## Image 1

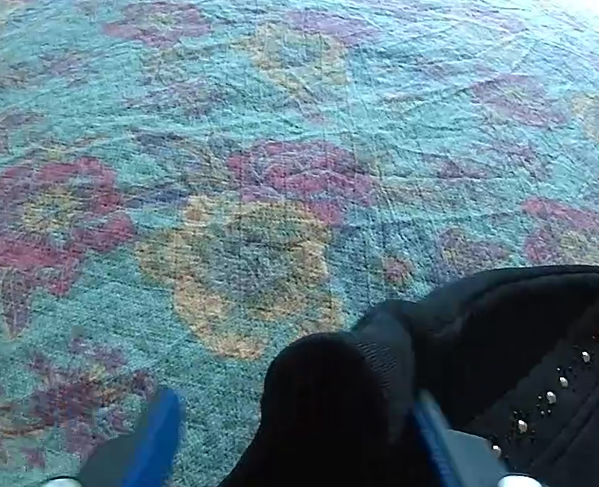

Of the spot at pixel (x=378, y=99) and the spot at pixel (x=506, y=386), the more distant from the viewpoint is the spot at pixel (x=378, y=99).
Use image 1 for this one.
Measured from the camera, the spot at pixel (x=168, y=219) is 203 millimetres away.
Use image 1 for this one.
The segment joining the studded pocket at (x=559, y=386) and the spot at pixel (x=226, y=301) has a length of 138 millimetres.
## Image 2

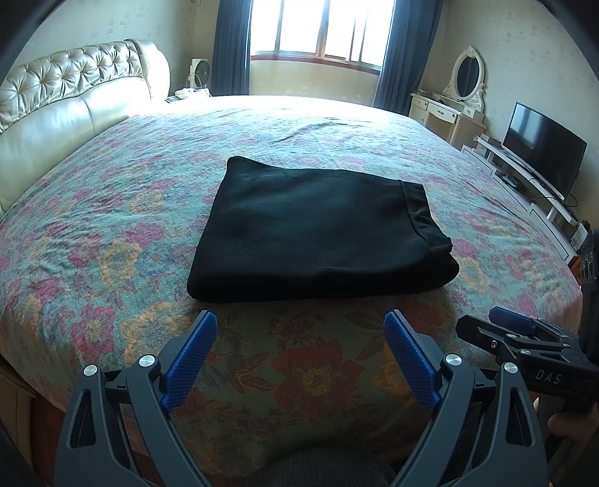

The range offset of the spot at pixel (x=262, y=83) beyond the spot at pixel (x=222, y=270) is 2257 millimetres.
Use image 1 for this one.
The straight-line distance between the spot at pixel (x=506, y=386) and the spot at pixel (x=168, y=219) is 154 millimetres.
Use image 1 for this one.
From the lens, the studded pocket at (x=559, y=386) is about 170 millimetres away.
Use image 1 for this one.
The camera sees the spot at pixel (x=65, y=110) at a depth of 242 millimetres.
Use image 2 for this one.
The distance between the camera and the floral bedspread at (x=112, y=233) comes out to 266 millimetres.
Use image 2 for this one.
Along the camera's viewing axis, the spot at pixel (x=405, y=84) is 2231 millimetres out.
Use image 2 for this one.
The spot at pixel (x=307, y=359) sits 189 millimetres from the camera.
